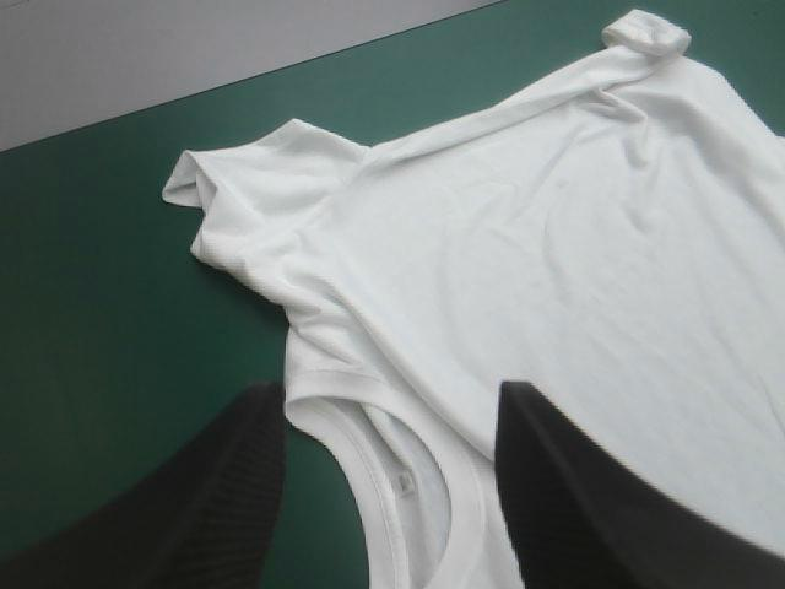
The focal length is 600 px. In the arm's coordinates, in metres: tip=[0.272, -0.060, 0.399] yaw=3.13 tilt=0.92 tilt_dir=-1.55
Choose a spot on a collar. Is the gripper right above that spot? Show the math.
Collar: pixel (405, 492)
Spot straight below the gripper: (419, 579)
Gap right in the picture ~ -0.007 m
Gap up in the picture ~ 0.054 m
Picture right, in the arm's axes = (cos(yaw), sin(yaw)) = (cos(3.13), sin(3.13)) = (-1.000, 0.012)
Picture up, in the arm's axes = (-sin(yaw), cos(yaw)) = (-0.012, -1.000)
Move = gap right * picture right + gap up * picture up = -0.007 * (-1.000, 0.012) + 0.054 * (-0.012, -1.000) = (0.006, -0.054) m
New position = tip + move = (0.272, -0.060) + (0.006, -0.054) = (0.278, -0.114) m
Length of the move = sqrt(0.006**2 + (-0.054)**2) = 0.054 m
Lined up (within 0.02 m)? 0.054 >= 0.02, so no
